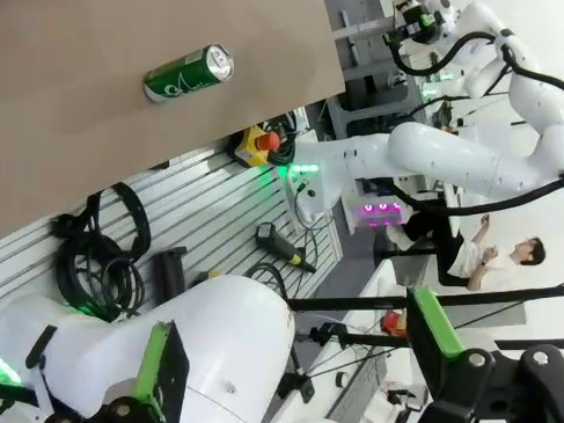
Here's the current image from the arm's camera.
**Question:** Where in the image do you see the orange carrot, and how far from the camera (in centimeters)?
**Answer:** The camera can't see the orange carrot from here.

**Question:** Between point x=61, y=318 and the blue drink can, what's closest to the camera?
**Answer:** I don't see a blue drink can.

